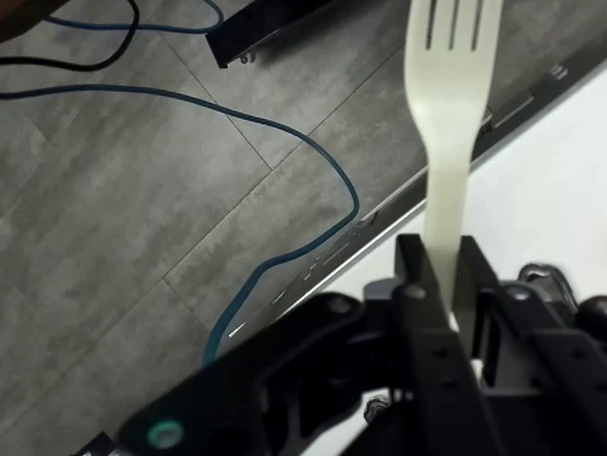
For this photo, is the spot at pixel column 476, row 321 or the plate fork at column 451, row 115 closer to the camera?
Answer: The closer one is the spot at pixel column 476, row 321.
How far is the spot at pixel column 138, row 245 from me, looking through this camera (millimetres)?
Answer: The spot at pixel column 138, row 245 sits about 1525 mm away.
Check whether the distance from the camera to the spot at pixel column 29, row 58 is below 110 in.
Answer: Yes.
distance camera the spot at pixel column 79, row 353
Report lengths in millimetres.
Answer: Its depth is about 1743 mm.
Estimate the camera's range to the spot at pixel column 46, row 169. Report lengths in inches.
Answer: Roughly 61.7 in from the viewpoint.
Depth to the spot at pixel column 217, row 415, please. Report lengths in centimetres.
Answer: Somewhere near 9.0 cm.
